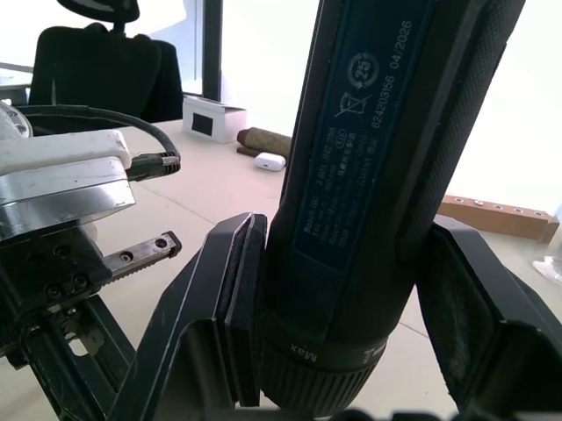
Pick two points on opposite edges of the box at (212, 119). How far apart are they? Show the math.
True size ≈ 7.6 cm
Endpoints: (208, 137), (217, 103)
Apparent size = √((217 − 208)² + (137 − 103)²) = 35 px
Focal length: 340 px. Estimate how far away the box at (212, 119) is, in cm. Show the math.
Distance from the camera = focal length × true size ÷ apparent size = 340 × 7.6 ÷ 35 = 73.8 cm
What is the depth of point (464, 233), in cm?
7.2
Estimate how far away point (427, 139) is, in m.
0.06
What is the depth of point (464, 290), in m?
0.06
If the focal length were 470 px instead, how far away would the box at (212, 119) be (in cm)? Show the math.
Distance from the camera = focal length × true size ÷ apparent size = 470 × 7.6 ÷ 35 = 102.1 cm
